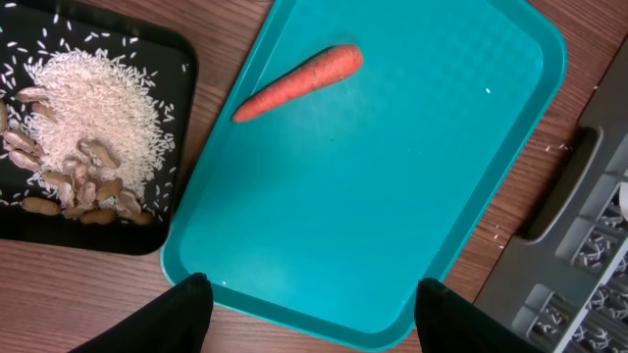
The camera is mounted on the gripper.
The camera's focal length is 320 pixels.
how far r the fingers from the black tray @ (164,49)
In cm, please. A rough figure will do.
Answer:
26 centimeters.
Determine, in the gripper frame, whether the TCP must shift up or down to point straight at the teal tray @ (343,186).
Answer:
Down.
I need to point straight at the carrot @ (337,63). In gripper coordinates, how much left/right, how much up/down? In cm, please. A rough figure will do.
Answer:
2 centimeters to the right; 4 centimeters up.
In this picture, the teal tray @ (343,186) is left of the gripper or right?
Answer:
Right.
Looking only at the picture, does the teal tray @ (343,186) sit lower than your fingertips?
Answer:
No.
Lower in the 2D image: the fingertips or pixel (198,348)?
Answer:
Pixel (198,348).
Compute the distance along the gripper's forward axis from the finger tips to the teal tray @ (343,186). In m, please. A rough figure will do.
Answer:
0.23 meters.
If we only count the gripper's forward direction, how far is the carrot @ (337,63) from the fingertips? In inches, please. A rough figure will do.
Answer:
9 inches.
